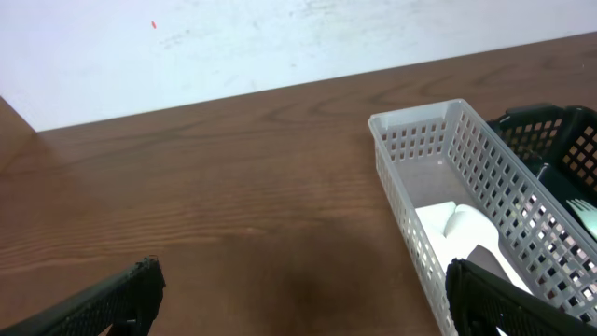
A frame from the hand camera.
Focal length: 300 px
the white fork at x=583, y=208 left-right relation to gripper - Right
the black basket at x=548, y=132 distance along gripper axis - 28 cm
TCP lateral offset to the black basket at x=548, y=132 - 30 cm to the right
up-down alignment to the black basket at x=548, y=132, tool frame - 5 cm down
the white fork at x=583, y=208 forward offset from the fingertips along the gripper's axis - 22 cm
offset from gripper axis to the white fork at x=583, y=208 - 32 cm to the right, 12 cm down
